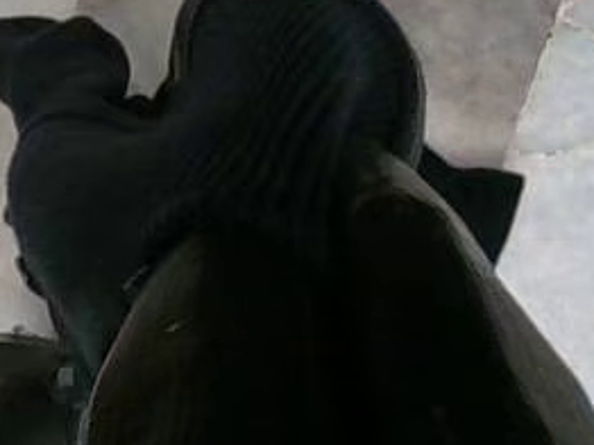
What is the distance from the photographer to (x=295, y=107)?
0.091m

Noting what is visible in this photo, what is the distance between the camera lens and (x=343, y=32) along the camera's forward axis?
10.6 cm

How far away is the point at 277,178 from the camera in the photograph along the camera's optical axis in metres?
0.082

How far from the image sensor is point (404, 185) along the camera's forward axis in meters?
0.083

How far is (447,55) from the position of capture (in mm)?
649

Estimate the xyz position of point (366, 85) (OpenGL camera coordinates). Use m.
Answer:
(0.007, 0.015, -0.101)

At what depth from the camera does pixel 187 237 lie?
7.8cm

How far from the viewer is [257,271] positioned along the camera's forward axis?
0.228 ft

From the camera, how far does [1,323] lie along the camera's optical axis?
609 mm

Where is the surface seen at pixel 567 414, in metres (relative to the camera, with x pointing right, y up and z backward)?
(0.017, -0.012, -0.067)

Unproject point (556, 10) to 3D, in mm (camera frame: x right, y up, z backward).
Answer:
(177, 147, -659)

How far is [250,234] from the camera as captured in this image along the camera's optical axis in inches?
2.93
